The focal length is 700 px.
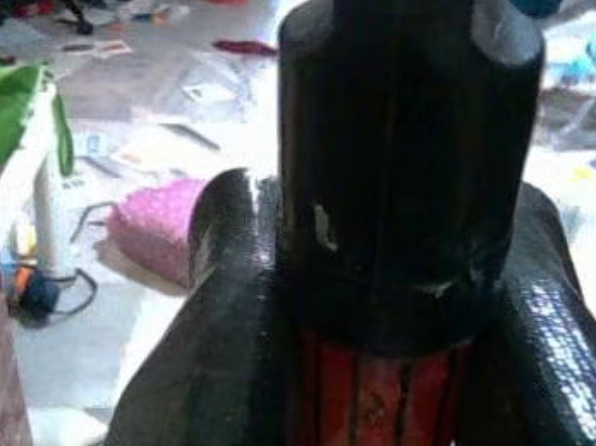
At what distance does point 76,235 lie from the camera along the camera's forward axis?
1.515 meters

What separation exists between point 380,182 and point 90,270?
1.436 meters

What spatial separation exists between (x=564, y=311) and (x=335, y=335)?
0.88 inches

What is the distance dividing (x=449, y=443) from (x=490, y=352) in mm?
19

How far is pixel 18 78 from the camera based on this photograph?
43.40 inches

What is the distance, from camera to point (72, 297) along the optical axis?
53.32 inches

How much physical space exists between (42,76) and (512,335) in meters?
1.159

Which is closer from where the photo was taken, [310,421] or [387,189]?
[387,189]

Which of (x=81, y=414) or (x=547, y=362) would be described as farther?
(x=81, y=414)

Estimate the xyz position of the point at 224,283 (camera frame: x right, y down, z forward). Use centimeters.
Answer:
(-0.8, 0.6, 7.2)

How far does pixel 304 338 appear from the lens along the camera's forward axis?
7.3cm

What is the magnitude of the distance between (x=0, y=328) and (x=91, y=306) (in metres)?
0.544

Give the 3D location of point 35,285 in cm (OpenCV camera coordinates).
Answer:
(-47.0, 11.1, 126.6)

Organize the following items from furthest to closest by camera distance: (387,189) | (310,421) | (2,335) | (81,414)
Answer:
(81,414) > (2,335) > (310,421) > (387,189)

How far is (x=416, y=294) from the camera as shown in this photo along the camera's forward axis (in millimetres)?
65

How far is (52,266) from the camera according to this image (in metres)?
1.330

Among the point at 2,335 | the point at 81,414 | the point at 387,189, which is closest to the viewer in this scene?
the point at 387,189

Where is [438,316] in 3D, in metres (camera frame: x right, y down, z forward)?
(0.013, 0.009, 0.068)

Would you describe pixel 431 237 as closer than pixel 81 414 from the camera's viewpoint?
Yes

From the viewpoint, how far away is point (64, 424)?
1.111m

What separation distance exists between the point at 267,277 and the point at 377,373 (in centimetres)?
1.5

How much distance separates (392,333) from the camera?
6.9 cm

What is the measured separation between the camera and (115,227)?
1.424m
